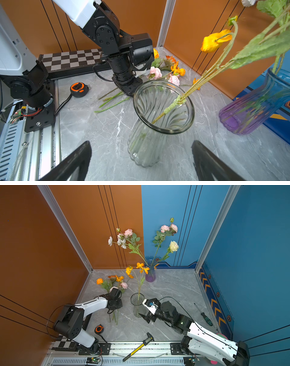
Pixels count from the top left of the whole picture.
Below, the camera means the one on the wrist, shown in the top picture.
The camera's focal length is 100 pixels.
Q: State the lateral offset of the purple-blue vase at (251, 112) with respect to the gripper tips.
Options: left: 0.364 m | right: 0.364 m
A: right: 0.364 m
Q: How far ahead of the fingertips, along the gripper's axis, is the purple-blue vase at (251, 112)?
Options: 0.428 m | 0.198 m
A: 0.198 m
